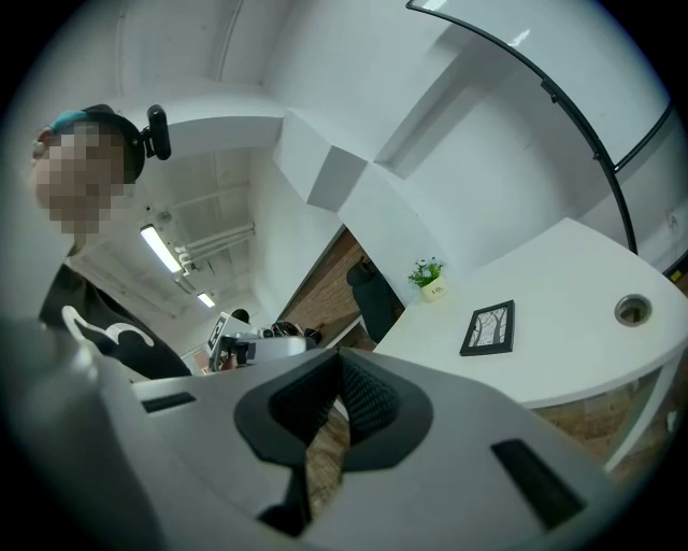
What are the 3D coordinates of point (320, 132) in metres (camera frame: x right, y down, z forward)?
(-0.116, -0.709, 0.670)

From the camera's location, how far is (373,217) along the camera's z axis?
86.8 centimetres

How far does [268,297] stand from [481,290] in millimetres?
4353

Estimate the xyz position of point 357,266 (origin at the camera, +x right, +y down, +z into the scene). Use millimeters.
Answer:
(104, -50, 1224)

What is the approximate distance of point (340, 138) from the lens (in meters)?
0.72

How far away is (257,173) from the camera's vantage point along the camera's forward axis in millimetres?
1808

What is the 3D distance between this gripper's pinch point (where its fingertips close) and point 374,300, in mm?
1088

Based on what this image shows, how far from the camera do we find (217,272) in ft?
11.57

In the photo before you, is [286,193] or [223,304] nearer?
[286,193]

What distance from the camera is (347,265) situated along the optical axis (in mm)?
1542

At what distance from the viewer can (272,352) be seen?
153 millimetres

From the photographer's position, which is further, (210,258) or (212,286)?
(212,286)

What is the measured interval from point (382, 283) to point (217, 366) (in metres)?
0.98

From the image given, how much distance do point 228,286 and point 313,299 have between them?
11.911 ft

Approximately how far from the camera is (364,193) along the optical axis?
2.738 feet

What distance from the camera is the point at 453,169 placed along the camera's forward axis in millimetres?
623

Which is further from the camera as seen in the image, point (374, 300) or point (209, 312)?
point (209, 312)

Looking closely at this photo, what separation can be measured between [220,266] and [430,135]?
4.46 metres

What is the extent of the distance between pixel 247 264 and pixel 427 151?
4675mm

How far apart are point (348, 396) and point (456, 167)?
950 millimetres

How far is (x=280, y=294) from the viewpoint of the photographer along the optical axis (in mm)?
3118

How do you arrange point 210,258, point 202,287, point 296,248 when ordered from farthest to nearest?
point 202,287 → point 210,258 → point 296,248

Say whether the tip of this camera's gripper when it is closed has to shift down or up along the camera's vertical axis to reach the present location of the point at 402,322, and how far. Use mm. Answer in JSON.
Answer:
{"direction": "down", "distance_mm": 167}

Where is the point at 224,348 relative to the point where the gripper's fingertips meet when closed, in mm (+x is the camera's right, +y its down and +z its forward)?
(-152, 47, 71)

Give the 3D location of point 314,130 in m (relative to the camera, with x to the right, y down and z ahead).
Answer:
(-0.152, -0.741, 0.682)

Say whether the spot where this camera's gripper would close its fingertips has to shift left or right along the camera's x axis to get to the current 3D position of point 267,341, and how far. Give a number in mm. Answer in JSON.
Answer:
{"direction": "left", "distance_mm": 78}

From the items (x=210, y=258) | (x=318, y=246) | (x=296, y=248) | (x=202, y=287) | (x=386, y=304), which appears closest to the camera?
(x=386, y=304)
